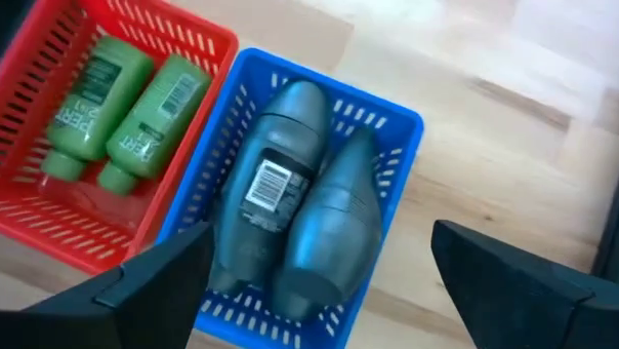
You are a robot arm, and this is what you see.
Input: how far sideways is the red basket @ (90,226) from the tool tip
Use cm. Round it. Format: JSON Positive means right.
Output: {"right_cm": -14}
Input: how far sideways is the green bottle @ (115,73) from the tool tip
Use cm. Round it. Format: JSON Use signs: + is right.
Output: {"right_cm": -13}
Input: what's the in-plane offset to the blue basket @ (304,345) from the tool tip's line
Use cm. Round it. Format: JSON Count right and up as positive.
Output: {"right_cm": -1, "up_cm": -9}
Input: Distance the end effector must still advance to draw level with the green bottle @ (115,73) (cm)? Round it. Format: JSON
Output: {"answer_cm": 13}
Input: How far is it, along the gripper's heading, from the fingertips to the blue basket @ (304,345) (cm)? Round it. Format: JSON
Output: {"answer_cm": 5}
